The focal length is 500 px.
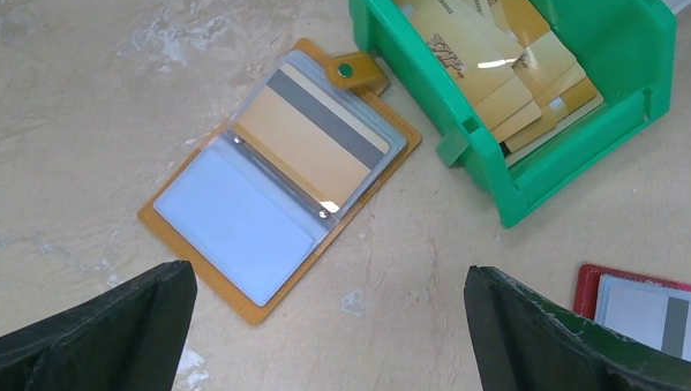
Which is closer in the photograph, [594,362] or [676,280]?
[594,362]

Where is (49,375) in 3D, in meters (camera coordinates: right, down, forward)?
(-0.046, 0.028, 0.078)

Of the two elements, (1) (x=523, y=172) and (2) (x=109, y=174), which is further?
(2) (x=109, y=174)

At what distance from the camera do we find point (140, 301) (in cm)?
11.1

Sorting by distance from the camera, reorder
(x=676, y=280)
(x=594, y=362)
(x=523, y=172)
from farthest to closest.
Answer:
1. (x=676, y=280)
2. (x=523, y=172)
3. (x=594, y=362)

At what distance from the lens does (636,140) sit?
31.2 cm

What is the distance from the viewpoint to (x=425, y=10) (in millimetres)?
313

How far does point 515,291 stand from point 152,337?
85mm

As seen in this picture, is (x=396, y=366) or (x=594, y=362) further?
(x=396, y=366)

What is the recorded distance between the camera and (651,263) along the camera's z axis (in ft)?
0.99

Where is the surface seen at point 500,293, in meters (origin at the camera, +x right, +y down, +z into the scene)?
(0.036, 0.023, 0.116)

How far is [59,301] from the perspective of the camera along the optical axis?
12.37 inches

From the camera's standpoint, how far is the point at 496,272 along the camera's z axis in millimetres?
132

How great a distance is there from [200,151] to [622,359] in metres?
0.28

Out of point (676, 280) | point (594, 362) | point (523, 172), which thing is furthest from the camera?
point (676, 280)

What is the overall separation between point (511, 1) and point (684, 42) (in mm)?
119

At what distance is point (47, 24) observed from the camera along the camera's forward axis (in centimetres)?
33.8

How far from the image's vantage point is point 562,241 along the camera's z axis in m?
0.31

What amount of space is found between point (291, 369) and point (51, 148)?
0.697 feet

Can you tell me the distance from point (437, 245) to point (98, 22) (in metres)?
0.27

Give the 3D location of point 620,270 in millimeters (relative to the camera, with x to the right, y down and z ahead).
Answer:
(169, 46, 300)

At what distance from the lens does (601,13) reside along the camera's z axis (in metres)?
0.27

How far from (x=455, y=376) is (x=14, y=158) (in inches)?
12.42
